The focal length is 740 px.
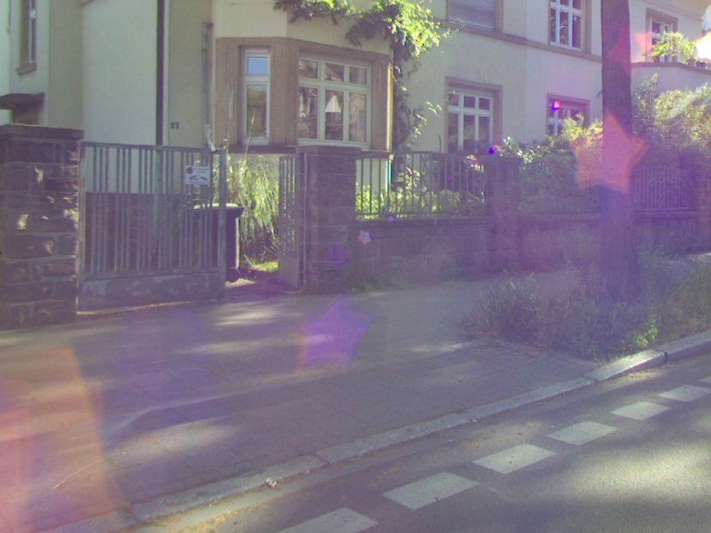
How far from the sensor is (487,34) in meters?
18.1

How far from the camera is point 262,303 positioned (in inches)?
332

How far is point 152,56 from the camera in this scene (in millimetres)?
13606

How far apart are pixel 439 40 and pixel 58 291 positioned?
12.1 m

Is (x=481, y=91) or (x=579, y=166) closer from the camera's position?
(x=579, y=166)

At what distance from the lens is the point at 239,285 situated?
10098 millimetres

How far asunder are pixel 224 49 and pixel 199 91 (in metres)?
0.87

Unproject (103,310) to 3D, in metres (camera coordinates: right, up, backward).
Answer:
(-2.58, -0.42, -8.01)

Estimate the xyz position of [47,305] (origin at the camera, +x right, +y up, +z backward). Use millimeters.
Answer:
(-2885, -333, -7375)

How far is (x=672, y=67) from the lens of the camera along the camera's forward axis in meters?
21.8

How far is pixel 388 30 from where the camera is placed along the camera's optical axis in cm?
1434

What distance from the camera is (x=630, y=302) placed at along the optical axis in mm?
7756

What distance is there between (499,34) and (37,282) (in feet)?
46.5

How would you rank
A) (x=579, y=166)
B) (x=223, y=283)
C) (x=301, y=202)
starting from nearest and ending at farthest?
(x=301, y=202) < (x=223, y=283) < (x=579, y=166)

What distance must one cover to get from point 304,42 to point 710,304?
841 centimetres

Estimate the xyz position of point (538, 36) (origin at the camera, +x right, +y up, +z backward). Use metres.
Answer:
(4.96, 5.97, -19.34)

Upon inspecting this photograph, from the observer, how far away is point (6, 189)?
23.7ft

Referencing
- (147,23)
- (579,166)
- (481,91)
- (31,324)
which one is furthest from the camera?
(481,91)

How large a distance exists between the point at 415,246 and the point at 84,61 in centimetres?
986

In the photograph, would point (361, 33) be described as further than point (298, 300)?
Yes

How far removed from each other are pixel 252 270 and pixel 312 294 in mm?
2376

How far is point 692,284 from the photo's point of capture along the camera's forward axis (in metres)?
8.60

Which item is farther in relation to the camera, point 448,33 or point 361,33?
point 448,33
